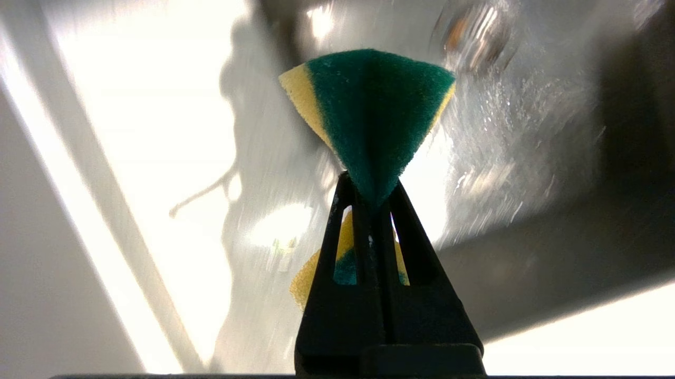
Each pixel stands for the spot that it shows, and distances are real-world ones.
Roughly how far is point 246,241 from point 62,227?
129 mm

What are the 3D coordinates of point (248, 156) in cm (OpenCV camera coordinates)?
(-7.3, -3.1, 28.1)

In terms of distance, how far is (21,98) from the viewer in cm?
22.6

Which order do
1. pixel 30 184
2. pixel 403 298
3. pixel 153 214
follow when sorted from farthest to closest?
pixel 153 214 → pixel 30 184 → pixel 403 298

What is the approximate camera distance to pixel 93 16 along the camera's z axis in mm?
254

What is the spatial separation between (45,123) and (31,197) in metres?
0.05

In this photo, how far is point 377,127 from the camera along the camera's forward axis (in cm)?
9.0

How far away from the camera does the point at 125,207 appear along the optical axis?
27.0cm

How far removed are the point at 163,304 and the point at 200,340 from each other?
5.4 cm

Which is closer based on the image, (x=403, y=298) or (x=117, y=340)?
(x=403, y=298)

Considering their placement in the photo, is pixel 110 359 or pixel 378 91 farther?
pixel 110 359

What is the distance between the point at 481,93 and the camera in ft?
1.62

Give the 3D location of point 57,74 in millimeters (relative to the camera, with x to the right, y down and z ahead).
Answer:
(-202, -87, 245)

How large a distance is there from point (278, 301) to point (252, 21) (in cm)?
23.5

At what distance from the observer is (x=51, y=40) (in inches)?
9.80

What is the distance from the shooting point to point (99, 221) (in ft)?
0.82

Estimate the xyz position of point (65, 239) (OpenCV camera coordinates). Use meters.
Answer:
(-0.187, 0.031, 0.234)

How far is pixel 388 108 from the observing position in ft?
0.29

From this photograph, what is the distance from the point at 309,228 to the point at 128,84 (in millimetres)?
183

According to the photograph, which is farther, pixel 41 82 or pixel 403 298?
pixel 41 82

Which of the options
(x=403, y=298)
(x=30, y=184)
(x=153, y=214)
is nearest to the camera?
(x=403, y=298)

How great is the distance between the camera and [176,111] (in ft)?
0.89

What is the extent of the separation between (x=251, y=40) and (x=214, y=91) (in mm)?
49
